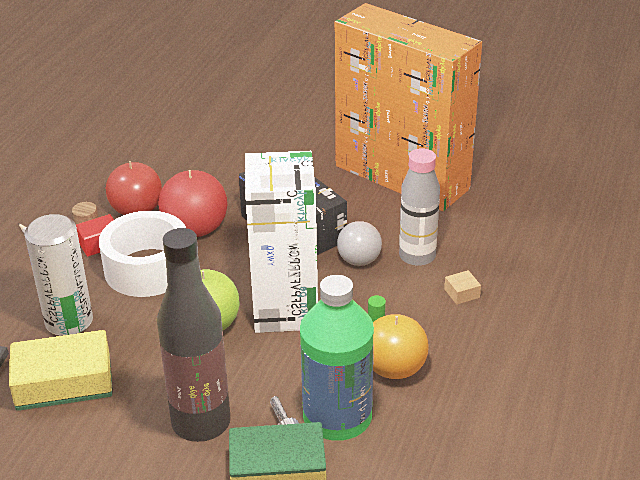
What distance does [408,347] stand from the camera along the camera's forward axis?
43.86 inches

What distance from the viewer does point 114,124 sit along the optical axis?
5.127ft

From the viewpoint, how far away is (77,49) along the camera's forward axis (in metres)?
1.743

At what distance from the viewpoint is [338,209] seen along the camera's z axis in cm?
130.0

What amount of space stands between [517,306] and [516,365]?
0.314ft

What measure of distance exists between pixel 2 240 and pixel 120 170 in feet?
0.551

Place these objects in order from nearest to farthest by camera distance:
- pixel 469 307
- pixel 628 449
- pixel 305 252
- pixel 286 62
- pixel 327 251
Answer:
pixel 628 449
pixel 305 252
pixel 469 307
pixel 327 251
pixel 286 62

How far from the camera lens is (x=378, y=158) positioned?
4.627 feet

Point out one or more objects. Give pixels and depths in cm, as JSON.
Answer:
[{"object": "ball", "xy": [359, 243], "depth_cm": 126.7}]

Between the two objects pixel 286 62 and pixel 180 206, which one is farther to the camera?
pixel 286 62

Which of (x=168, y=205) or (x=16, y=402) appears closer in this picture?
(x=16, y=402)

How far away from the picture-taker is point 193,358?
40.10 inches

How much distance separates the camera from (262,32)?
5.839ft

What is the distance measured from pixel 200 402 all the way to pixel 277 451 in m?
0.089

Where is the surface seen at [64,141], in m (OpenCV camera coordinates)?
(-0.355, -0.137, 1.529)

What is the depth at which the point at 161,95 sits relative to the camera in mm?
1625

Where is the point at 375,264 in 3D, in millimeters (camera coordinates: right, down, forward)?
(66, 29, 1304)

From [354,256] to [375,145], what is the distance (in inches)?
7.58
